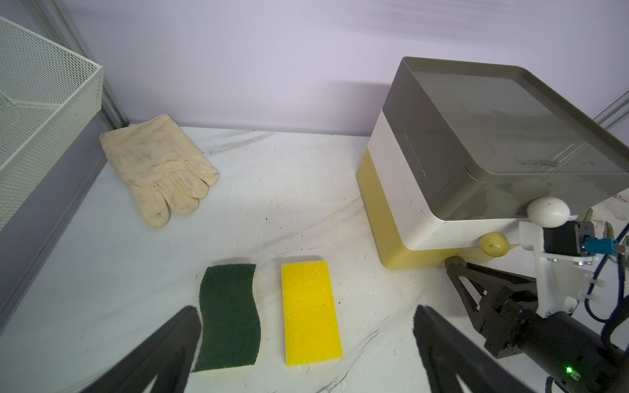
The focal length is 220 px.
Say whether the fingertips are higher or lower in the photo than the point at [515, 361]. higher
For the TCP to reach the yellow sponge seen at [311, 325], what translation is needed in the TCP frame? 0.3 cm right, then 17.9 cm down, then 11.7 cm forward
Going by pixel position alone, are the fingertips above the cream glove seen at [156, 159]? no
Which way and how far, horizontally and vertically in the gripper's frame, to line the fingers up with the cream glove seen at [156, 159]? 28.7 cm left, then 4.7 cm down
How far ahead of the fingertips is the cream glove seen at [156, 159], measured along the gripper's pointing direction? 33.6 cm
